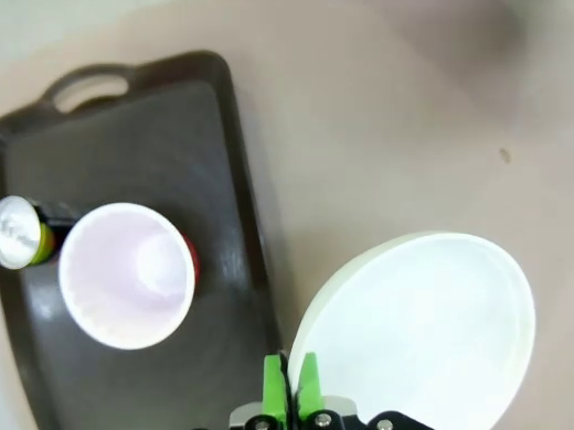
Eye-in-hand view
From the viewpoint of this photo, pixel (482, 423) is 150 mm away.
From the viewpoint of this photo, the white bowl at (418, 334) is 152 mm away.
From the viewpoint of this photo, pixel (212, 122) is 366 mm away.
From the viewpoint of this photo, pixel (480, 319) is 152 mm away.
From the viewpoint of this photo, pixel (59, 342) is 343 mm away.
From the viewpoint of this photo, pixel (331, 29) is 384 mm away.
